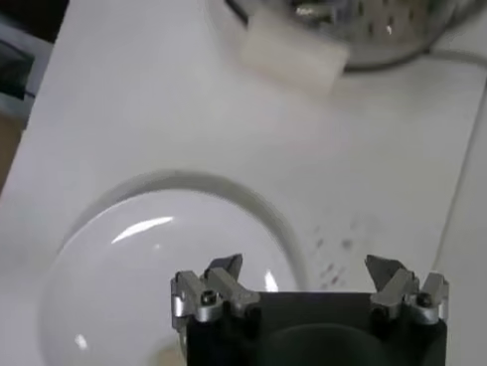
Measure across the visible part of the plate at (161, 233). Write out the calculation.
Physical size ≈ 30.6 cm
Edges: (42, 350), (253, 216)
Apparent size = √((253 − 42)² + (350 − 216)²) = 250 px
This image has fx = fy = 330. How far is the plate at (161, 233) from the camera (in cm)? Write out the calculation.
Depth = focal length × physical size / apparent size = 330 × 30.6 / 250 = 40.4 cm
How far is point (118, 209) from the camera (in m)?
0.403
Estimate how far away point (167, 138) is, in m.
0.435
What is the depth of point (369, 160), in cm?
48.8
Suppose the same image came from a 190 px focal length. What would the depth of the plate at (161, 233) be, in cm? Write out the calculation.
Depth = focal length × physical size / apparent size = 190 × 30.6 / 250 = 23.3 cm
